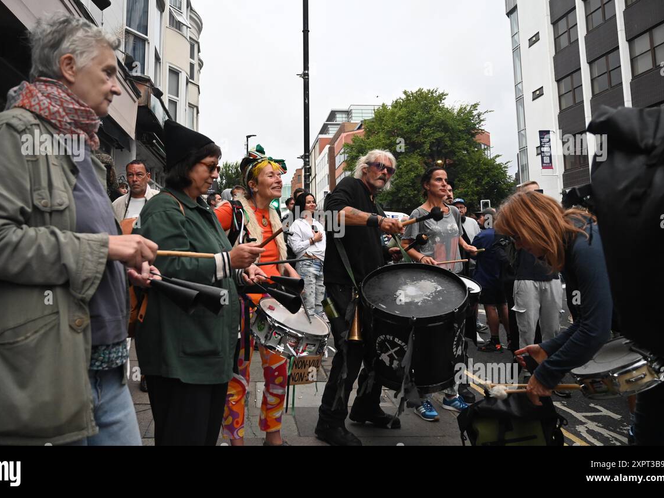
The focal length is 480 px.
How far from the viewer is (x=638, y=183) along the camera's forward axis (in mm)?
1371

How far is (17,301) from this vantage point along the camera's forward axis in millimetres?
1316

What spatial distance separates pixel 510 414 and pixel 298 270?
199 inches

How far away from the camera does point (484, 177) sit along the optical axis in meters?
36.3

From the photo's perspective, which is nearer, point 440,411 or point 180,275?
point 180,275

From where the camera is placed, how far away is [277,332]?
2720 mm

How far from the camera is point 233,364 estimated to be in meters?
2.54

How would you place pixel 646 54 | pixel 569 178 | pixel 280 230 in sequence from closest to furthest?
1. pixel 280 230
2. pixel 646 54
3. pixel 569 178

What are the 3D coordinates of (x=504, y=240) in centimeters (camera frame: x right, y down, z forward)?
(203, -10, 577)

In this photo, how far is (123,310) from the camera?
169 cm

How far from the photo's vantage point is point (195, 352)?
6.79 ft

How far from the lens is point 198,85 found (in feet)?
96.4

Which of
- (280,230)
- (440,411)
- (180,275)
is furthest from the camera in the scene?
(440,411)

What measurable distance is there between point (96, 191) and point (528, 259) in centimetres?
429

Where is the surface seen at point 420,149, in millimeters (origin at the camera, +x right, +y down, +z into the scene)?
(6707, -7592, 36979)

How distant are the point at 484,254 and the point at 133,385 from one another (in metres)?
5.03

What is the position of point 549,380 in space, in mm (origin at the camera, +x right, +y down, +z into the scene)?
(1109, 672, 2508)

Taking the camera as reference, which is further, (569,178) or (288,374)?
(569,178)

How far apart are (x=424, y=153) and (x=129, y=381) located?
34430 mm

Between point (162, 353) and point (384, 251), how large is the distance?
123 inches

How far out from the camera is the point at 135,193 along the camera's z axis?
16.2ft

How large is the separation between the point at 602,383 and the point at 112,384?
2.43 meters

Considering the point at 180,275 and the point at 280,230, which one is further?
the point at 280,230
